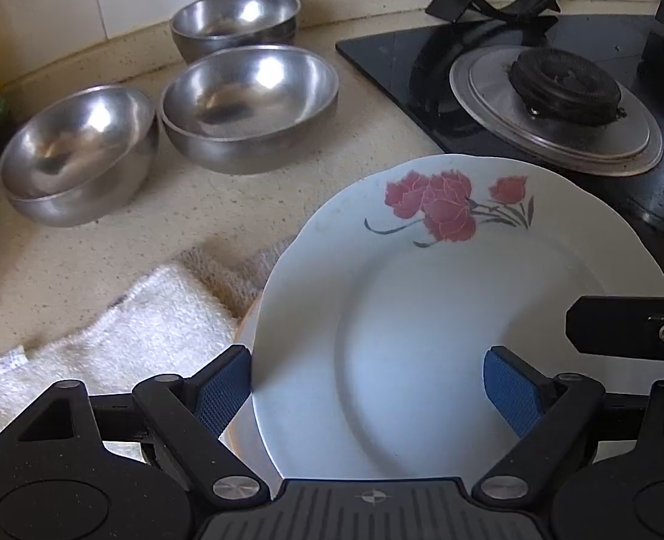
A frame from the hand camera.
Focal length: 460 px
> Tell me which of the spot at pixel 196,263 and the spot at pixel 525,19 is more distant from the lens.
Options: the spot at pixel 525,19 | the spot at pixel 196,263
the spot at pixel 525,19
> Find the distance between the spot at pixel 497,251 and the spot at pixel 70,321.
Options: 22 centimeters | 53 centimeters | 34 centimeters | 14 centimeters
22 centimeters
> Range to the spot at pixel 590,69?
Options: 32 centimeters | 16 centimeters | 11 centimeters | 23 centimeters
32 centimeters
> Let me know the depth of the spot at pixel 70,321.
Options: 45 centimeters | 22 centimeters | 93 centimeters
22 centimeters
